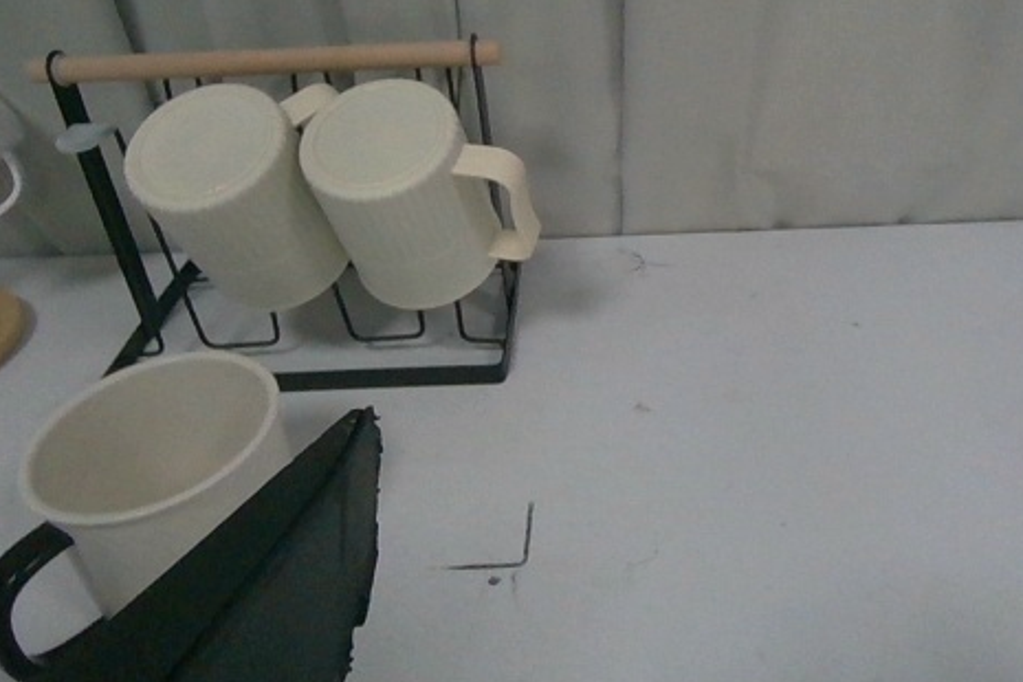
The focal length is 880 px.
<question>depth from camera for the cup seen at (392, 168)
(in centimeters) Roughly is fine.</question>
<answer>39 centimeters</answer>
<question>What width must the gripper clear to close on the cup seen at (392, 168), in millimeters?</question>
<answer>82 millimeters</answer>
